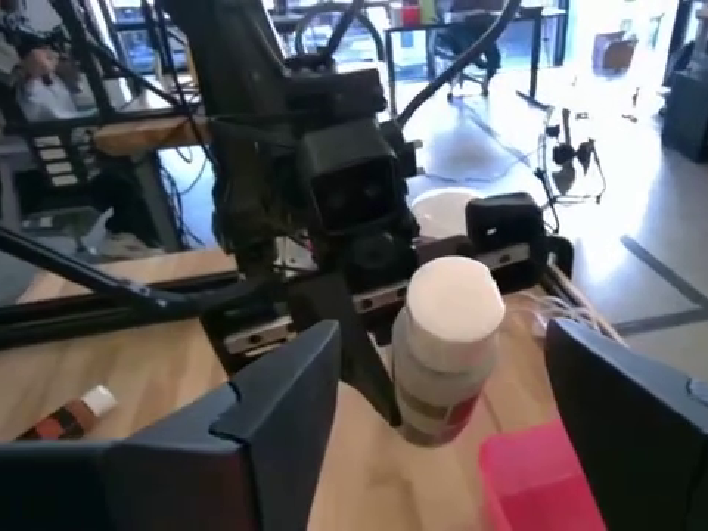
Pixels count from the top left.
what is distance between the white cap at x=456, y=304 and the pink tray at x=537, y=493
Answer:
0.336 m
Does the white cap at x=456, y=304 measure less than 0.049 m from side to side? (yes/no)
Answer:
yes
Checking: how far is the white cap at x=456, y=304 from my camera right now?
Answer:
0.126 m
